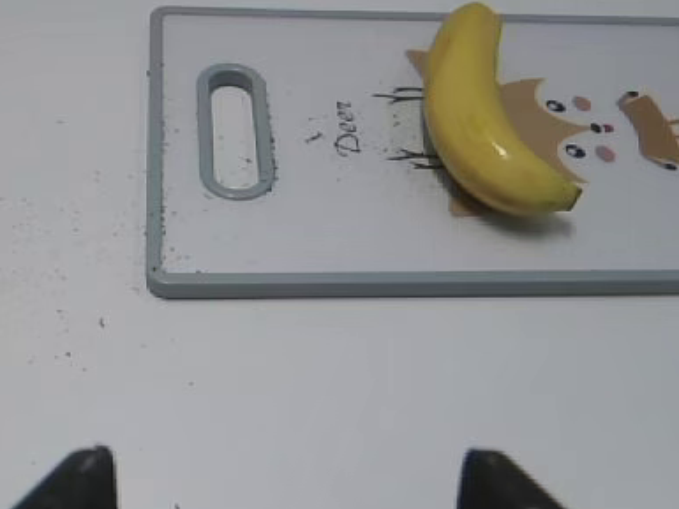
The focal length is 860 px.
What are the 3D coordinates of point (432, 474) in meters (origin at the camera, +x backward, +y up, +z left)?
(-0.361, -0.092, -0.039)

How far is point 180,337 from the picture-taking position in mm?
391

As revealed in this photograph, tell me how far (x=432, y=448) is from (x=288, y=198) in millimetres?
152

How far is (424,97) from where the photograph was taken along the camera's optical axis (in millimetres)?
477

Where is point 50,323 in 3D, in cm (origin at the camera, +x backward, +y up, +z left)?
(-38.7, -3.1, 13.2)

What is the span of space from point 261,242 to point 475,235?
0.357 ft

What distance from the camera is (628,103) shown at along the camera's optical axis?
0.528 m

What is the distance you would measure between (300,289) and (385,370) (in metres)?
0.057

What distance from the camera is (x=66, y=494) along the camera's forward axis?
9.8cm

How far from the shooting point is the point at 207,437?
35.9cm

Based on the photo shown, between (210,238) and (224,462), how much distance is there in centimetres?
11.9

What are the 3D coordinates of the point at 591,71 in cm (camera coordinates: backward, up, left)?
(-54.5, 11.1, -15.1)

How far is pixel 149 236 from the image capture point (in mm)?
418

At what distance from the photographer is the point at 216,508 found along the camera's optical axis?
33.9 cm

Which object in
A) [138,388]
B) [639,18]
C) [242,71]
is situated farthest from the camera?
[639,18]

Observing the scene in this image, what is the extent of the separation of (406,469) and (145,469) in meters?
0.108

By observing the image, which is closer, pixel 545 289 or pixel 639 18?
pixel 545 289

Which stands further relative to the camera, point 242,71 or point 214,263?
point 242,71

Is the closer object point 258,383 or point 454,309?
point 258,383

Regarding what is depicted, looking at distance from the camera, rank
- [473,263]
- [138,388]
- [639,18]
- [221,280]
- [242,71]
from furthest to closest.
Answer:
[639,18] > [242,71] > [473,263] > [221,280] > [138,388]

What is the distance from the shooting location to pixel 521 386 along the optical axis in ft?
1.300

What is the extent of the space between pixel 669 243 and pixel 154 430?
27.5 centimetres

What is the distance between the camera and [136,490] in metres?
0.340
